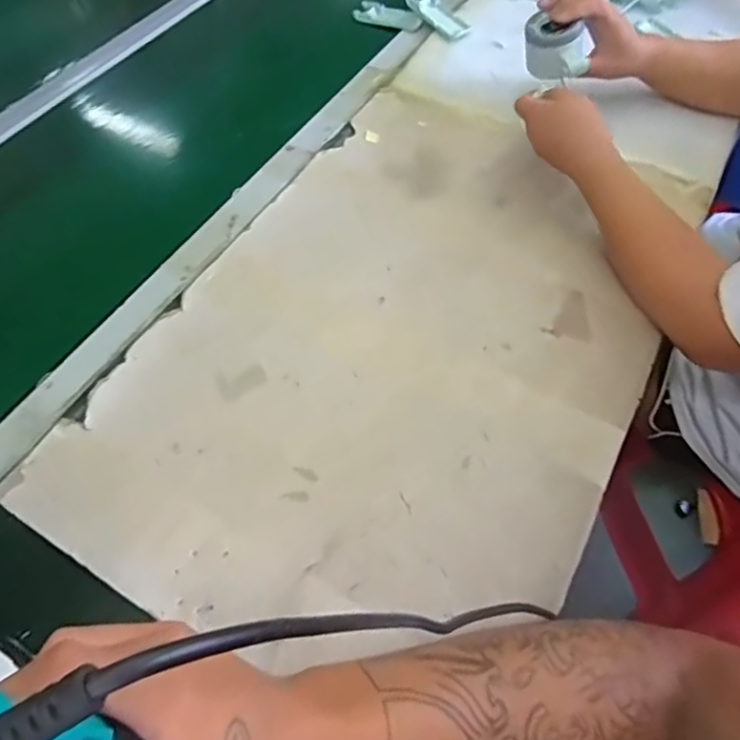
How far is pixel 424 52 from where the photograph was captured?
788mm

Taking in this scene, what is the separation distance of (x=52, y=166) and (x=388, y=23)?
130.8 cm

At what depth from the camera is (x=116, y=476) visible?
471 mm

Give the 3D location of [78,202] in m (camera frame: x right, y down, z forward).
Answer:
(-0.893, -0.513, 1.774)

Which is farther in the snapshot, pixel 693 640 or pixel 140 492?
pixel 140 492

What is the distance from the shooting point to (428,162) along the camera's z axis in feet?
2.244

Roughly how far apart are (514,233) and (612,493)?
62.6cm

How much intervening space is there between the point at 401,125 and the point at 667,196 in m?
0.309

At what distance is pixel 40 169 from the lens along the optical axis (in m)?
1.685

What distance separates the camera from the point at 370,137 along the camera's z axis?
0.696 m

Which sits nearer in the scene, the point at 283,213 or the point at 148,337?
the point at 148,337

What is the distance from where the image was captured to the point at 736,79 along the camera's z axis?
0.695 m

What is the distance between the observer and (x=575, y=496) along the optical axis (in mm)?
477

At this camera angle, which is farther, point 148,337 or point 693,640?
point 148,337

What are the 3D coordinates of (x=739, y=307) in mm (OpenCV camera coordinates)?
(287, -49, 476)

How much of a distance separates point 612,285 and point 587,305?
0.041 meters

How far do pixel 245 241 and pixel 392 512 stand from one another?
307 mm

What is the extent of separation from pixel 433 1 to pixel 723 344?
2.079ft

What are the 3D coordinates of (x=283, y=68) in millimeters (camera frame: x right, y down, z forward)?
(-270, -939, 1795)

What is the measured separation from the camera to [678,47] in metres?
0.684

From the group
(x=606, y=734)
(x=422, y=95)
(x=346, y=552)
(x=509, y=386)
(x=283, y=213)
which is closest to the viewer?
(x=606, y=734)

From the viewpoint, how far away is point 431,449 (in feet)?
1.602

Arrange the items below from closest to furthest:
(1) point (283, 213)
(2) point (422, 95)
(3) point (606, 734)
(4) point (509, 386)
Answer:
(3) point (606, 734), (4) point (509, 386), (1) point (283, 213), (2) point (422, 95)
